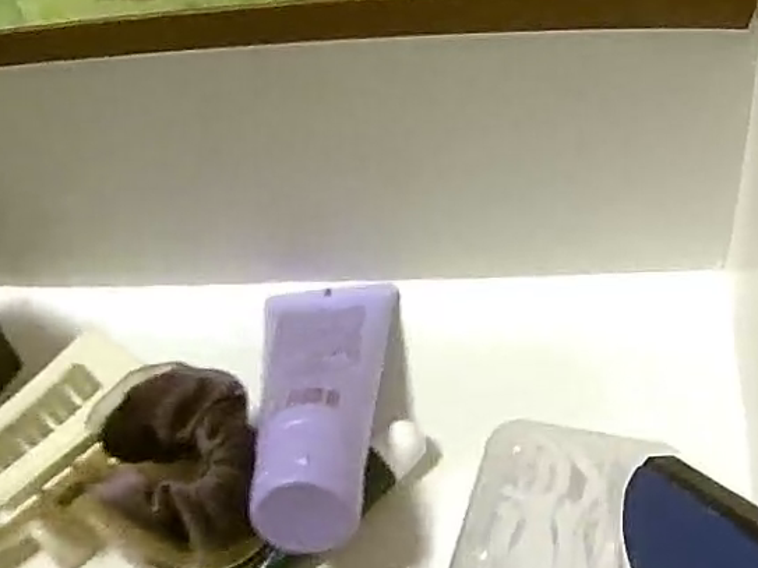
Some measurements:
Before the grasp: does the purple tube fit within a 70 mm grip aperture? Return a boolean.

True

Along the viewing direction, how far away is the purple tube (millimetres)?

312

